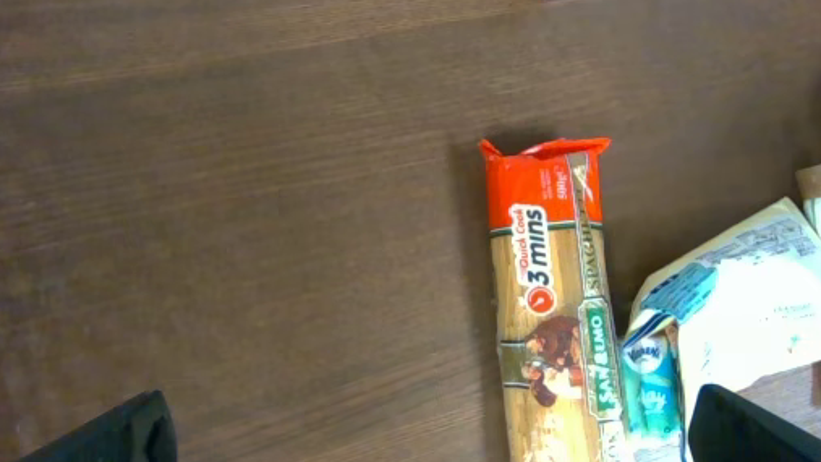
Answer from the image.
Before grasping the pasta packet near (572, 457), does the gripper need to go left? no
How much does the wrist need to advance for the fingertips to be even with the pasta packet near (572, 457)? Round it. 7 in forward.
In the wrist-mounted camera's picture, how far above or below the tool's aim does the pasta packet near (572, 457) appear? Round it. Should be 8 in down.
